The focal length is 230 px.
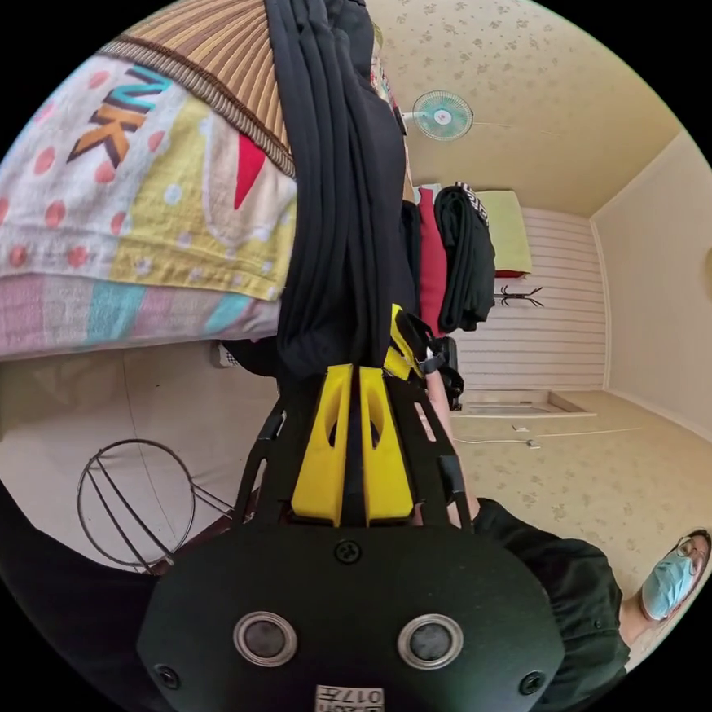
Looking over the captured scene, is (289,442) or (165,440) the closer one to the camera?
(289,442)

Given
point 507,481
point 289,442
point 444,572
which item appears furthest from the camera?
point 507,481

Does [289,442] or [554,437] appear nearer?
[289,442]

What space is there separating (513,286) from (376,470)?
115.04 inches

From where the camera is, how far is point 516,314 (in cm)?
224.5

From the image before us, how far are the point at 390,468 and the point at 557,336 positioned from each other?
314.6cm

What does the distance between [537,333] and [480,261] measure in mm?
2445

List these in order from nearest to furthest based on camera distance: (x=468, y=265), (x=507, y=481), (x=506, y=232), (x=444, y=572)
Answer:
(x=444, y=572)
(x=468, y=265)
(x=507, y=481)
(x=506, y=232)

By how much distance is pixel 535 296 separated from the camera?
85.10 inches

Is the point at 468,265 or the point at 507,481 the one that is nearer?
the point at 468,265

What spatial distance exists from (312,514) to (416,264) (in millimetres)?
564

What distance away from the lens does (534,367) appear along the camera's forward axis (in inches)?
88.11

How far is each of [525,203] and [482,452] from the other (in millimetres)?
2843

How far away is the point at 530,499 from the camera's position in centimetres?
72.8

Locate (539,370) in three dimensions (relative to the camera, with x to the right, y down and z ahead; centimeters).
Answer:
(216.3, 13.0, 221.5)

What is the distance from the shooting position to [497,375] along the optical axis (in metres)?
2.391

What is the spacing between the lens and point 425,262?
52.9 cm

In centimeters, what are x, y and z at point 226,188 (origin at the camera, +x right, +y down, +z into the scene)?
(-6.8, -8.9, 9.3)

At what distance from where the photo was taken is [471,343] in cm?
245.3

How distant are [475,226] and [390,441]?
2.027ft

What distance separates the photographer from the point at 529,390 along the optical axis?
2261 mm

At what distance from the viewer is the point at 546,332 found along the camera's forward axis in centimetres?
215.9

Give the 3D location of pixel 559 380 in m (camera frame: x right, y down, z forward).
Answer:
(2.456, 0.252, 2.138)
